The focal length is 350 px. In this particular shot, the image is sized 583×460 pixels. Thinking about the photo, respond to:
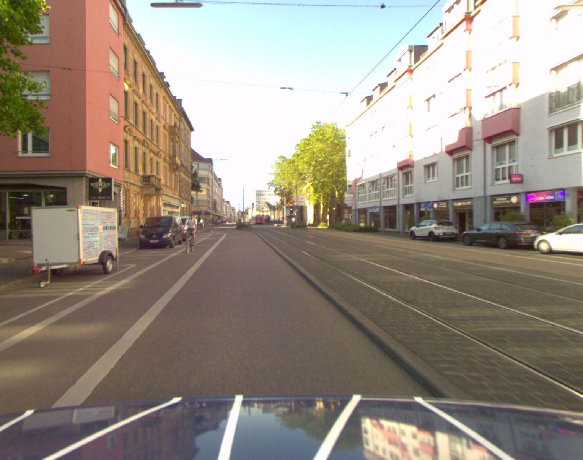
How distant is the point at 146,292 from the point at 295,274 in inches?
212

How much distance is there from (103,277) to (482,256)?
21.4m

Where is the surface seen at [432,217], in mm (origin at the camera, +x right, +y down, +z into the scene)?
(11625, -1066, 32063)

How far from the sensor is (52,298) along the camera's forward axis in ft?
23.9

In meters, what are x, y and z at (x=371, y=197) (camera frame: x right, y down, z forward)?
(9.70, -4.16, 46.77)

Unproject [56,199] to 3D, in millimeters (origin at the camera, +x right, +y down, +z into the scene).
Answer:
(-15803, -2013, 21101)

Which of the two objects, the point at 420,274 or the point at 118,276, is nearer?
the point at 118,276

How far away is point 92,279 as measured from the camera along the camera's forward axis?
32.4ft

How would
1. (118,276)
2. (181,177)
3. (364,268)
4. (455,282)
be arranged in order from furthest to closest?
(181,177) → (364,268) → (455,282) → (118,276)

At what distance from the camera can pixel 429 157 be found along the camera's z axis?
32.7 m

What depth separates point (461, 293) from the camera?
968 centimetres

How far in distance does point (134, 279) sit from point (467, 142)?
81.9ft

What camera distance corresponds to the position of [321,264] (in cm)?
1515

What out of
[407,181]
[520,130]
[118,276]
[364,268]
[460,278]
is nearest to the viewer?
[118,276]

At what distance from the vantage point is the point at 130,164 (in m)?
24.5

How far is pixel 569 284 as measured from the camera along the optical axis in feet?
41.4

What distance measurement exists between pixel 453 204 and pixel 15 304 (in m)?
29.1

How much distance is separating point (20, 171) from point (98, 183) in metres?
4.00

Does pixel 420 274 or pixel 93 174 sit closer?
pixel 420 274

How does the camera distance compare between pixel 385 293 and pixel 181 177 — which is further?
pixel 181 177

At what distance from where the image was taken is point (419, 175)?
34.2m

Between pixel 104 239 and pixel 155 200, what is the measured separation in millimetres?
23428

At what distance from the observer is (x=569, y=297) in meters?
9.80
